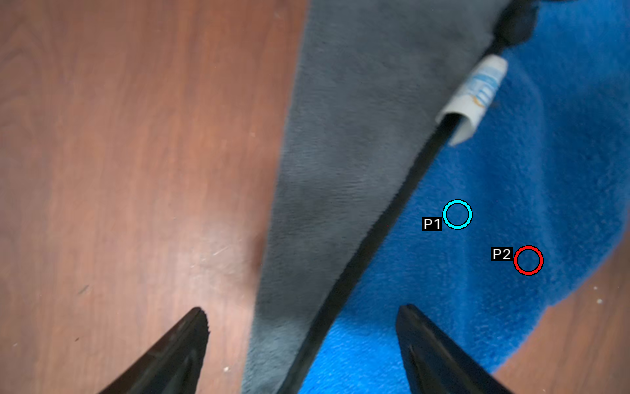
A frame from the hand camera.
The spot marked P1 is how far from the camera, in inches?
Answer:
approx. 4.5 inches
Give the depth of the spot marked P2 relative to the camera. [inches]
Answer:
approx. 4.4 inches
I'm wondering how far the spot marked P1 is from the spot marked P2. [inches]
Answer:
approx. 1.6 inches
